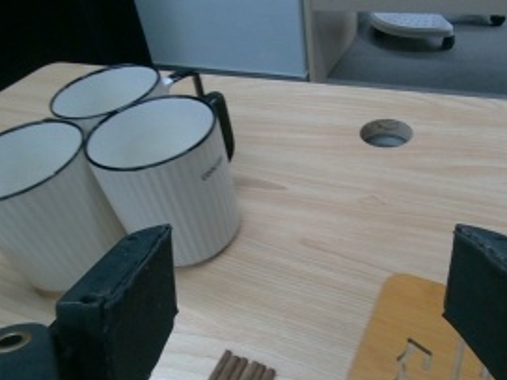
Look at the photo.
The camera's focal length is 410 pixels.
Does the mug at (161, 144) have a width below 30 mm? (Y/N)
N.
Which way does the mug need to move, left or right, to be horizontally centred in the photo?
Right.
